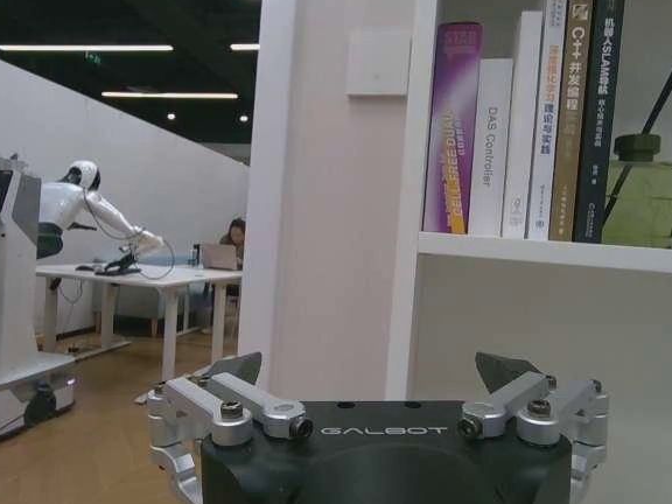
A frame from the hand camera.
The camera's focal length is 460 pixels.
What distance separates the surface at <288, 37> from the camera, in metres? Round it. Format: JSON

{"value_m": 0.65}

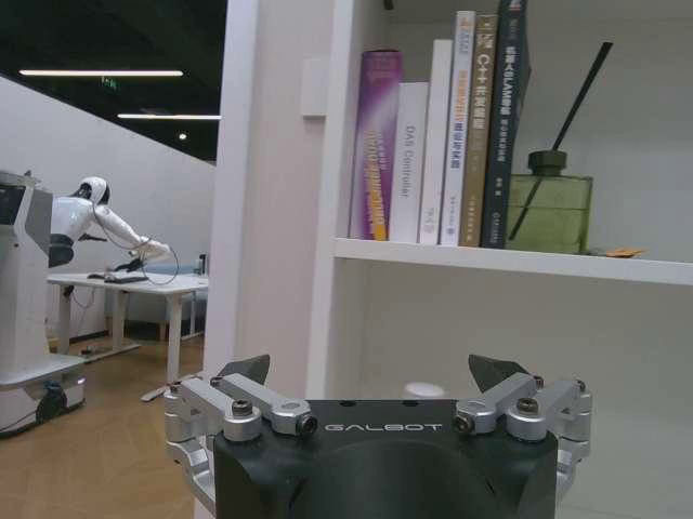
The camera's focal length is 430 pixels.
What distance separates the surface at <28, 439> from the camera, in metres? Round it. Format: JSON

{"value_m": 2.13}

